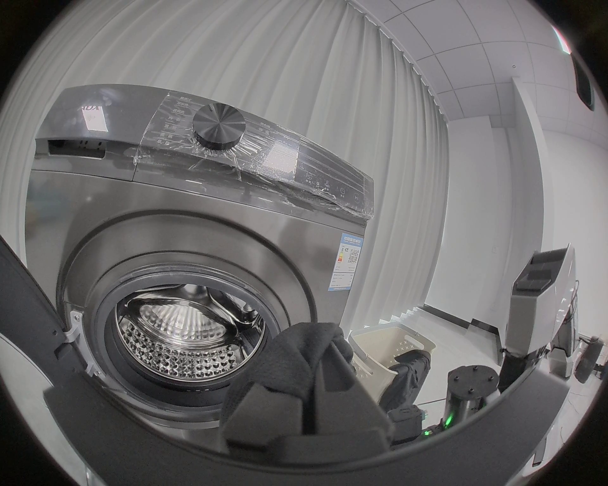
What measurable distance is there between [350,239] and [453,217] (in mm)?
2331

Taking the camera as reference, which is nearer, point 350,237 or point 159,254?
point 159,254

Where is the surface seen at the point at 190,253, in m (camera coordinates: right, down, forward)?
(-0.141, 0.014, 0.179)

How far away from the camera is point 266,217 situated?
0.209 metres

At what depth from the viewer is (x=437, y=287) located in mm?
1778

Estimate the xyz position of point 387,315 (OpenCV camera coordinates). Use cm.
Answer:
(78.1, 67.9, 135.5)

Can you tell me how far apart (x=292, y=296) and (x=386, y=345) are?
77.7 centimetres

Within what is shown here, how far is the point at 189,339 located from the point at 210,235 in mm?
490

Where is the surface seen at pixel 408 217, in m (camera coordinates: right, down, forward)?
(0.840, -0.204, 1.185)

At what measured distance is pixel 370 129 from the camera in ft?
2.711

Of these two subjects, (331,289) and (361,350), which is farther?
(361,350)

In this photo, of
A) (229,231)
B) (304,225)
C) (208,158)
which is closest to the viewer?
(208,158)

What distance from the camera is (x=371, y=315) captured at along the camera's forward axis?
1.193 m

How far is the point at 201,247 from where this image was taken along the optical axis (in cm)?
18.4

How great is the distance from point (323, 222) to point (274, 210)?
0.278 ft

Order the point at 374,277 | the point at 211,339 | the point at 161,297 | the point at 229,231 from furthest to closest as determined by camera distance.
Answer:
the point at 374,277
the point at 211,339
the point at 161,297
the point at 229,231

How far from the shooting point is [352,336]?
0.588m

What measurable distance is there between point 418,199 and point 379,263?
725mm

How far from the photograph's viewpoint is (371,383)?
41.6 cm

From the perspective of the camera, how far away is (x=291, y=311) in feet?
0.893

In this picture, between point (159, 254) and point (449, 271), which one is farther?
point (449, 271)

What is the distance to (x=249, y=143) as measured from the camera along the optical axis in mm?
177

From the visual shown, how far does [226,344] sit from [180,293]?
25.3 cm
